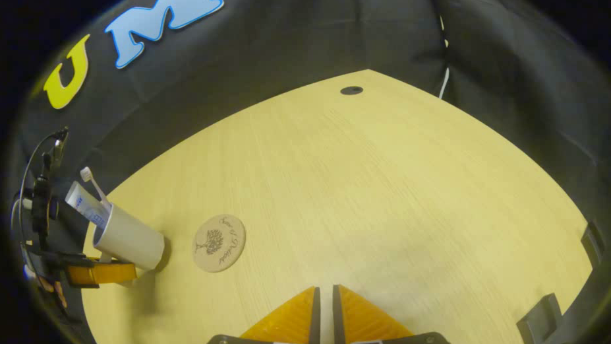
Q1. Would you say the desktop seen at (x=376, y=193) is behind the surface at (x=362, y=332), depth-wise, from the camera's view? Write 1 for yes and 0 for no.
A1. 1

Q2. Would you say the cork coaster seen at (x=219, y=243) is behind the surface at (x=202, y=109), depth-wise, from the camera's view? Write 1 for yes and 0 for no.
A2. 0

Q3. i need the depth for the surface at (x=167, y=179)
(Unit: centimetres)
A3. The depth is 44.6 centimetres.

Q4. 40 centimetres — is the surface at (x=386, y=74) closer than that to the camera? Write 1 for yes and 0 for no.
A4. 0

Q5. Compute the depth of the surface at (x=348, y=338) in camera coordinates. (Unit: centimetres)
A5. It's 6.8 centimetres away.

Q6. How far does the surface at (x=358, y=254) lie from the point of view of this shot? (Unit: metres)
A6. 0.194 metres from the camera.

